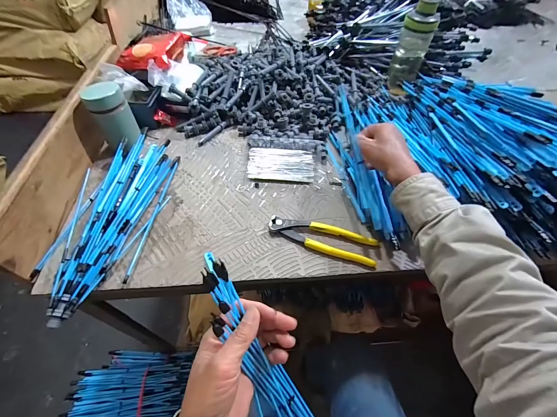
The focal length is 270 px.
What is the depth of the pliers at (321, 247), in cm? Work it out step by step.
Opposite edges: (269, 231), (375, 261)
Physical span across the view: about 17.2 cm
Span in the image = sqrt((375 - 269)^2 + (261 - 231)^2) = 110 px
Depth = focal length * physical span / span in the image = 270 * 17.2 / 110 = 42.2 cm
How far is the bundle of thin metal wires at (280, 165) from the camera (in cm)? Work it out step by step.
Opposite edges: (247, 162), (314, 167)
Physical span across the view: about 12.9 cm
Span in the image = sqrt((314 - 247)^2 + (167 - 162)^2) = 67 px
Depth = focal length * physical span / span in the image = 270 * 12.9 / 67 = 52.0 cm
